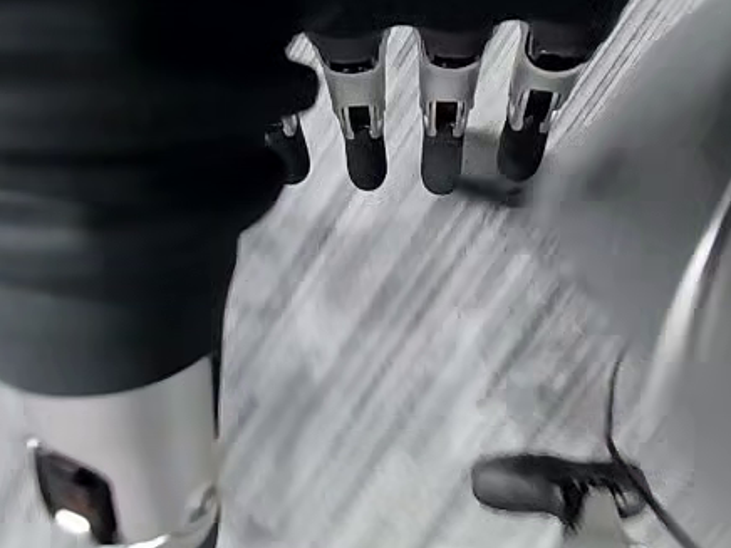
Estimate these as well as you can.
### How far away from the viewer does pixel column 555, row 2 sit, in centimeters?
Approximately 8.0cm.

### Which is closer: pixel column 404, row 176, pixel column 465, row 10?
Pretty sure it's pixel column 465, row 10.

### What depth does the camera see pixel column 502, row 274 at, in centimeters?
Maybe 56.0cm.

